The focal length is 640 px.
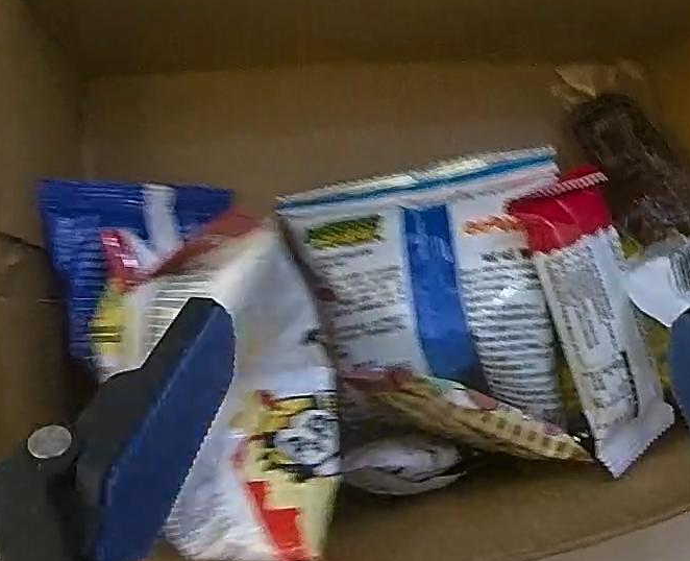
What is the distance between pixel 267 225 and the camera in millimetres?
153

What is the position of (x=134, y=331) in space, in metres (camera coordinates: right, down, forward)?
(-0.060, 0.016, 0.176)

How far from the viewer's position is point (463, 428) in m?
0.199

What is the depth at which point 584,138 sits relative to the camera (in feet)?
0.842

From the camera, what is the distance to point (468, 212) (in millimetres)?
223

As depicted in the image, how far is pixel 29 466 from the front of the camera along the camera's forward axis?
3.09 inches

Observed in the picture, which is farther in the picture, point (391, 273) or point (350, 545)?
point (391, 273)

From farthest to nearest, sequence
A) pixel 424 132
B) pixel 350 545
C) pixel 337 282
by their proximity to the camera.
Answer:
pixel 424 132
pixel 337 282
pixel 350 545

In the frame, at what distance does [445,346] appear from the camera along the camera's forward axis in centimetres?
20.7

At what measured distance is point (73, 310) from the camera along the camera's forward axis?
0.212 meters

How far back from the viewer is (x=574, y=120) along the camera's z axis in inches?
10.36

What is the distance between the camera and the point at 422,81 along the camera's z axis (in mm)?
268

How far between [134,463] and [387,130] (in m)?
0.206

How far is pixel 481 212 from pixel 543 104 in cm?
8.5

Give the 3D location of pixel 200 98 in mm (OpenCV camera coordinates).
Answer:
(-63, -74, 260)

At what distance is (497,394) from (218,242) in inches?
4.25

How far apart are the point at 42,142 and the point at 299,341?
0.382ft

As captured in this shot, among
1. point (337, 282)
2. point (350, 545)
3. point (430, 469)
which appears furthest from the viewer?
point (337, 282)

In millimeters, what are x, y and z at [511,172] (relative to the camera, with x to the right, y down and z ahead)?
(61, -39, 228)

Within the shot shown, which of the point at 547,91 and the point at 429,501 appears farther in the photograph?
the point at 547,91

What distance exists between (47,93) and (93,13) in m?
0.034

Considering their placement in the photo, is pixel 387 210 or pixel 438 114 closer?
pixel 387 210

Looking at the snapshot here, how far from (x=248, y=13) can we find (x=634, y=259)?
0.165 m
